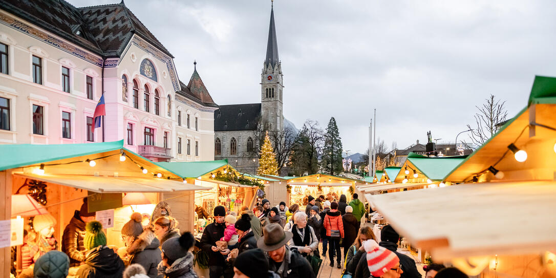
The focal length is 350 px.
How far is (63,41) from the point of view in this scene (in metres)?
20.2

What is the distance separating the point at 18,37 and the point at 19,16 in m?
1.05

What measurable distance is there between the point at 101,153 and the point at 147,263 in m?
3.00

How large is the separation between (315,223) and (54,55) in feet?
60.5

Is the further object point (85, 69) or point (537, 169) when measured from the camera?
point (85, 69)

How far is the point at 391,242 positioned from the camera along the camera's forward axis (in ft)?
14.9

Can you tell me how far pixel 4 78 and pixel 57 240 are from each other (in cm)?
1452

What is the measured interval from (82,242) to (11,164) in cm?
172

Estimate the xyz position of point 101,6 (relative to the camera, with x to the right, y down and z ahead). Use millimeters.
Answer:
(-14181, -10630, 28375)

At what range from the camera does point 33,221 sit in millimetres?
5512

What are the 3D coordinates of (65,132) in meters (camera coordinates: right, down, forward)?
(-12.53, -0.36, 20.91)

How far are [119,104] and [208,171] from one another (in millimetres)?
15998

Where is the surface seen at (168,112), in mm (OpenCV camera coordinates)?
(-9454, -2292, 30469)

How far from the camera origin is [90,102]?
2250 cm

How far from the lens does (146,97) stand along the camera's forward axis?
1078 inches

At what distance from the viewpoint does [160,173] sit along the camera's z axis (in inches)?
332

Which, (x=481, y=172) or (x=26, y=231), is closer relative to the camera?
(x=481, y=172)

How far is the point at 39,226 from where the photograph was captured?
5359mm

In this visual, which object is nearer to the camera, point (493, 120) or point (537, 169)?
point (537, 169)

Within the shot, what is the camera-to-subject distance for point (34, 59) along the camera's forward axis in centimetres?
1872

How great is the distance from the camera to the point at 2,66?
17.1 meters

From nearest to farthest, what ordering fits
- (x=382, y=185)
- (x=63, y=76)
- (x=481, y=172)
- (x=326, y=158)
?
1. (x=481, y=172)
2. (x=382, y=185)
3. (x=63, y=76)
4. (x=326, y=158)

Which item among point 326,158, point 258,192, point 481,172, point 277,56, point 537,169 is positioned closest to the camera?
point 537,169
